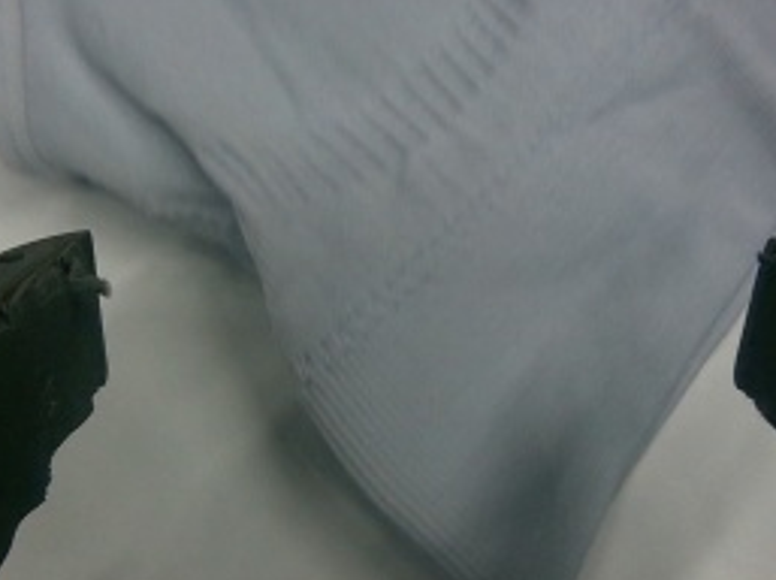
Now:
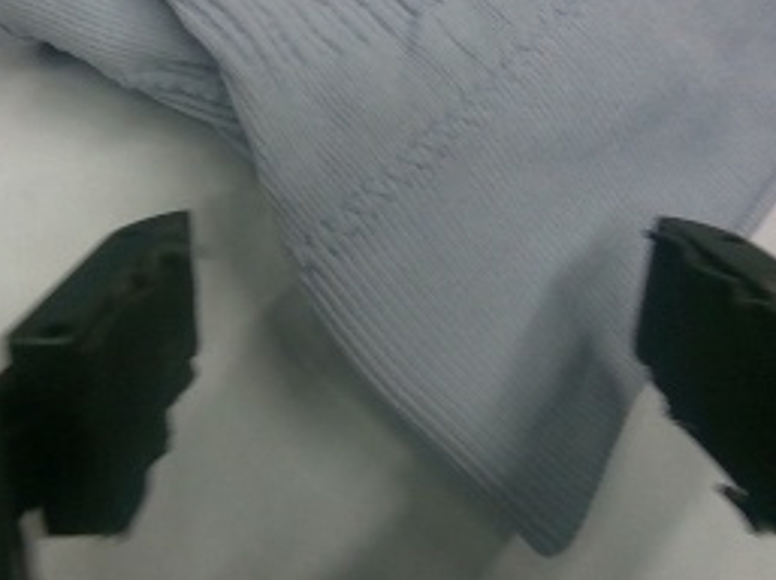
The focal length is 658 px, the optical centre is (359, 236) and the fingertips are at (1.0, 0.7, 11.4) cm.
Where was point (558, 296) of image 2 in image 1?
[536, 407]
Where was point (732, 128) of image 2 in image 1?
[696, 245]
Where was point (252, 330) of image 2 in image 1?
[260, 439]
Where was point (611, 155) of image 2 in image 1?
[583, 275]
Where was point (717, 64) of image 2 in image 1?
[680, 187]
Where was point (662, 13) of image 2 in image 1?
[628, 144]
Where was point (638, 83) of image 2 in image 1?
[607, 207]
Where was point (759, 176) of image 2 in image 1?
[724, 289]
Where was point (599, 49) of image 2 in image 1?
[570, 179]
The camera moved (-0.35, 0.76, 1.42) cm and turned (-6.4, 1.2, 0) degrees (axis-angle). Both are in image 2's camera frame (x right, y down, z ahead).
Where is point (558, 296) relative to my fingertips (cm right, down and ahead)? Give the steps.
Match in image 1: (536, 407)
Lens distortion: small
With the camera's turn undone = (536, 407) rotated by (6.4, -1.2, 0) degrees = (518, 330)
Parallax in x = 518 - 558 = -40 px
Pixels from centre = 518 - 359 = 159 px
Depth = (focal length * move right - pixels from centre * move ahead) / parallax = (658 * (-0.35) - 159 * 1.42) / (-40) = (-230.3 - 225.78) / (-40) = -456.08 / (-40) = 11.4 cm
Right of the camera = (x - centre x) * depth / focal length = (558 - 359) * 11.4 / 658 = 3.4 cm
Down from the camera = (y - centre y) * depth / focal length = (296 - 236) * 11.4 / 658 = 1.0 cm
From the fingertips = (right, down, depth) - fingertips = (3.4, 1.0, 11.4) - (1.0, 0.7, 11.4) = (2.4, 0.3, 0.0) cm
If I closed now, would that point be between the fingertips? maybe
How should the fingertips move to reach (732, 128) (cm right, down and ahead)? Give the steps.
Match in image 1: (696, 245)
Lens distortion: small
With the camera's turn undone = (696, 245) rotated by (6.4, -1.2, 0) degrees = (680, 172)
Parallax in x = 680 - 732 = -52 px
Pixels from centre = 680 - 359 = 321 px
Depth = (focal length * move right - pixels from centre * move ahead) / parallax = (658 * (-0.35) - 321 * 1.42) / (-52) = (-230.3 - 455.82) / (-52) = -686.12 / (-52) = 13.2 cm
Right of the camera = (x - centre x) * depth / focal length = (732 - 359) * 13.2 / 658 = 7.5 cm
Down from the camera = (y - centre y) * depth / focal length = (128 - 236) * 13.2 / 658 = -2.2 cm
From the fingertips = (right, down, depth) - fingertips = (7.5, -2.2, 13.2) - (1.0, 0.7, 11.4) = (6.5, -2.9, 1.8) cm
If I closed now, would that point be between the fingertips? no
